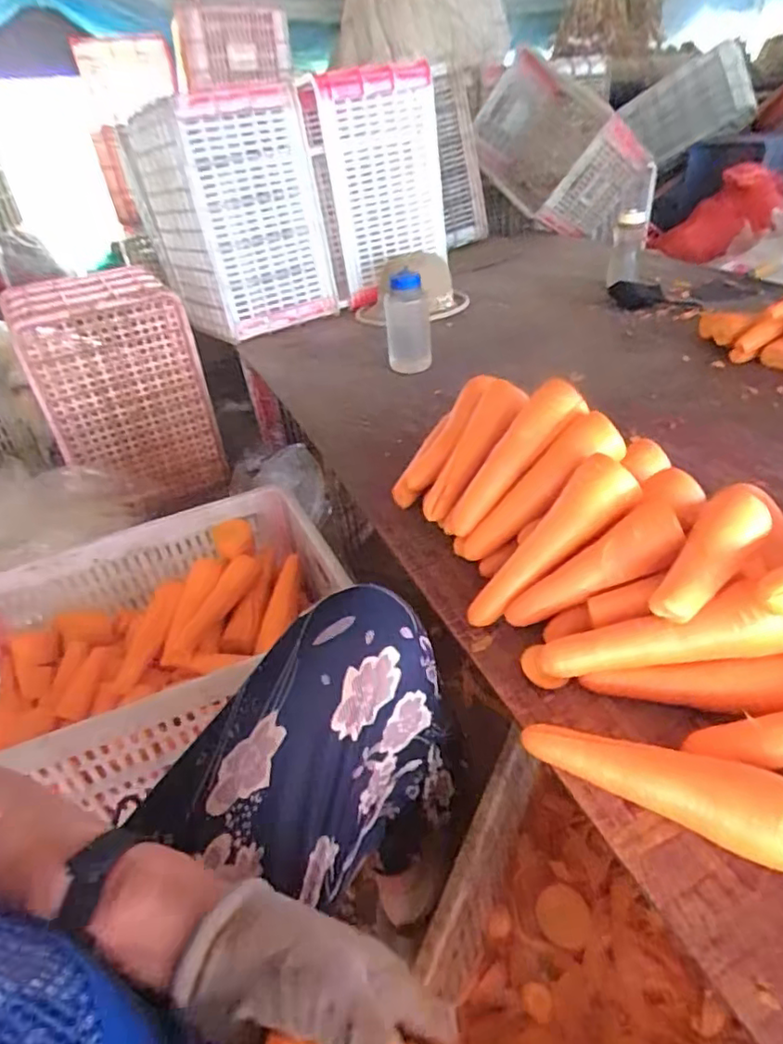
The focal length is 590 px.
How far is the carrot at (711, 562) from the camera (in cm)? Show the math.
Opposite edges: (759, 493), (659, 618)
Actual size ≈ 13.3 cm
Size in pixels = √((759 - 659)² + (618 - 493)²) = 160 px
Distance from the camera = focal length · actual size / size in pixels = 590 · 13.3 / 160 = 49.0 cm
